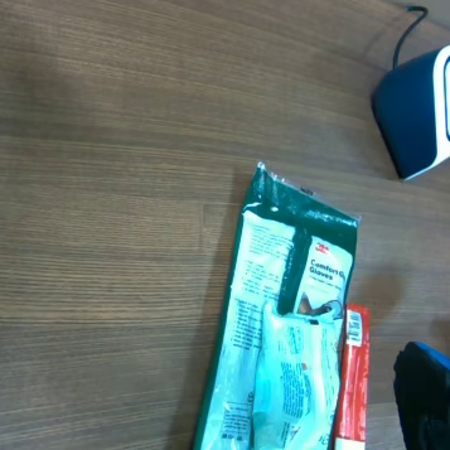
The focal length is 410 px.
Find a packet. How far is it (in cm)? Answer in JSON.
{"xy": [299, 372], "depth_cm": 31.0}
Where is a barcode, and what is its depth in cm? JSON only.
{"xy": [354, 319], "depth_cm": 39.3}
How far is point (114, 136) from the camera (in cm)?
32.9
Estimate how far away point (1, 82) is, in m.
0.299
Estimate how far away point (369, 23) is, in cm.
48.1
